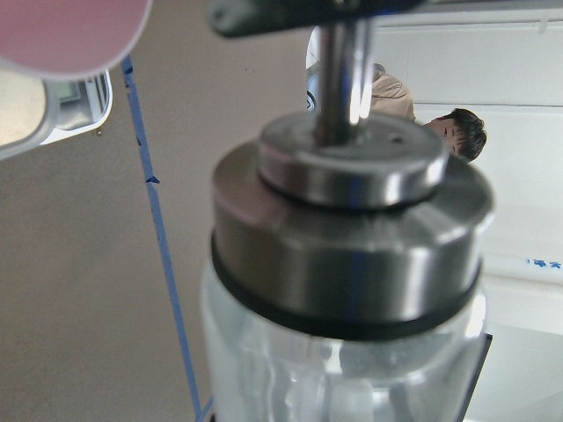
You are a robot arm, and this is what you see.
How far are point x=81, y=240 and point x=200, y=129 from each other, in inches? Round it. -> 6 in.
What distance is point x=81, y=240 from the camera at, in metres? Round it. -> 0.25 m.
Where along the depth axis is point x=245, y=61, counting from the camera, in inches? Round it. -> 17 in.
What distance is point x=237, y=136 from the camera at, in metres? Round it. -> 0.44 m.
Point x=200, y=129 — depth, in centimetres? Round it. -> 37 cm.
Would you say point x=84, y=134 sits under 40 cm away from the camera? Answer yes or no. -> Yes.
